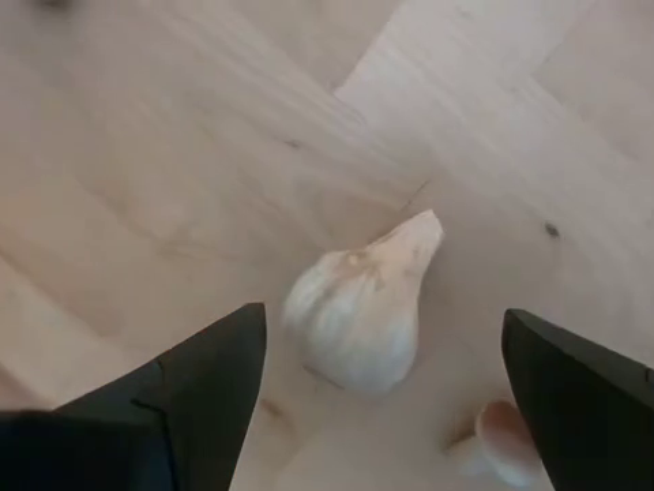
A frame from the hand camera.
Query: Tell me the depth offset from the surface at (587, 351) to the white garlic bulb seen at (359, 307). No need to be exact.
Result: The gap is 6 cm.
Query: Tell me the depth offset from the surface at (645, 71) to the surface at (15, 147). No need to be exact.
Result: The gap is 5 cm.
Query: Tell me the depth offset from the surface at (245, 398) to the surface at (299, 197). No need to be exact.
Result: The gap is 8 cm.
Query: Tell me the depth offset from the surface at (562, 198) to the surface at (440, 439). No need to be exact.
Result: The gap is 2 cm.
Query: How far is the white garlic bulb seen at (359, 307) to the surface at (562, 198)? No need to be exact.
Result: I get 8 cm.
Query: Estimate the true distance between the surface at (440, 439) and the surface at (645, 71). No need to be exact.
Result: Around 15 cm.
